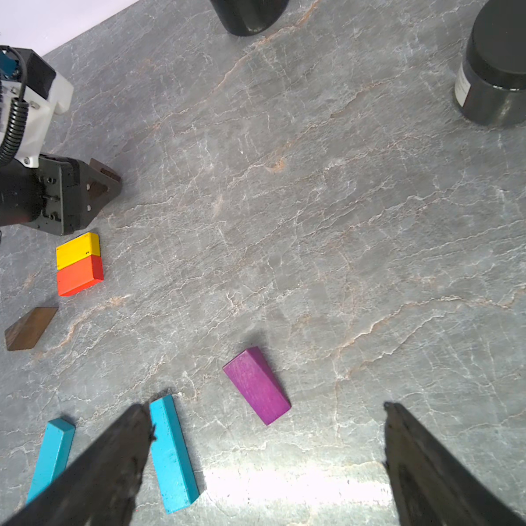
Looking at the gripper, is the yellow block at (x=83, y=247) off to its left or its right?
Left.
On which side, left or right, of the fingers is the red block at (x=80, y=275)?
Left.
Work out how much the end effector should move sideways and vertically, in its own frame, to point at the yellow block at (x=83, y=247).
0.224 m left; 0.066 m down.
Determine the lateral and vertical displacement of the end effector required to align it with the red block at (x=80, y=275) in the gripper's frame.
0.223 m left; 0.091 m down.
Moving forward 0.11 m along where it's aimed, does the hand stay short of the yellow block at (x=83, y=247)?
Yep.
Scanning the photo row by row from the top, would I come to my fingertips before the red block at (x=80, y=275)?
Nope.
